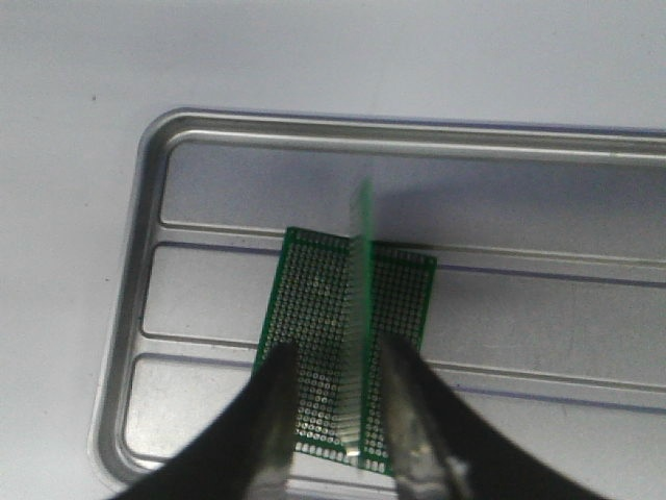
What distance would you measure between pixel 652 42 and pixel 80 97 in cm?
24.6

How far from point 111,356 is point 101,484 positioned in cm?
4.8

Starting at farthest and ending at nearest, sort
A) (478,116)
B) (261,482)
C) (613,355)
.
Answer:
(478,116) → (613,355) → (261,482)

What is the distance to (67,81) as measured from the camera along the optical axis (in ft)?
0.764

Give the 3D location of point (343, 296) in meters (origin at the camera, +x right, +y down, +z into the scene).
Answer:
(0.006, 0.023, 0.200)

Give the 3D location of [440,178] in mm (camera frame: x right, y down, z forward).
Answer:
(45, -24, 207)

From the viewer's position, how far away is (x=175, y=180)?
0.712 feet

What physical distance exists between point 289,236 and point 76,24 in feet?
0.472

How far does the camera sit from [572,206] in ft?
0.659

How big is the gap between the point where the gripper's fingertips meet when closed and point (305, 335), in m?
0.083

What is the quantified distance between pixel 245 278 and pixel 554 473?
15.5 centimetres

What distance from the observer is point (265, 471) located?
3.05 inches

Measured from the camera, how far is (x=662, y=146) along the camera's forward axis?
0.197 m

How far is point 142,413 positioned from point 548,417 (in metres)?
0.152

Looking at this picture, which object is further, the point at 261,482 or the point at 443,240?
the point at 443,240

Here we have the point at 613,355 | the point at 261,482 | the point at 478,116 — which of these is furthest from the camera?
the point at 478,116

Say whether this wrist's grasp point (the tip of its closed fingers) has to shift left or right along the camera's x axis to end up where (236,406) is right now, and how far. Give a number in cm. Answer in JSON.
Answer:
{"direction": "left", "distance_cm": 1.8}

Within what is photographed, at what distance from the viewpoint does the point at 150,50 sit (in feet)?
0.763

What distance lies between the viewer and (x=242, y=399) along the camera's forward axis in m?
0.088

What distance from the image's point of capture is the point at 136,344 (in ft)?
0.671

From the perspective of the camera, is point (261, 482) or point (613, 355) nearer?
point (261, 482)

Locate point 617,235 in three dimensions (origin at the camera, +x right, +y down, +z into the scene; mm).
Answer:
(110, -1, 197)

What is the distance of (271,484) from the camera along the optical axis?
0.082 metres

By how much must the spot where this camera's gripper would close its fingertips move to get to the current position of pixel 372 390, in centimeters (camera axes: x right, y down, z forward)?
(1.3, 2.5, 7.5)

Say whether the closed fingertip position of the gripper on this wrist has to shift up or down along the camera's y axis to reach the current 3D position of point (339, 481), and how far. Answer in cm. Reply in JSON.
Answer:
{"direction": "down", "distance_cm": 5.7}

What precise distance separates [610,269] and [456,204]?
6.2cm

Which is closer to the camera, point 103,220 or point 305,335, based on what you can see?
point 305,335
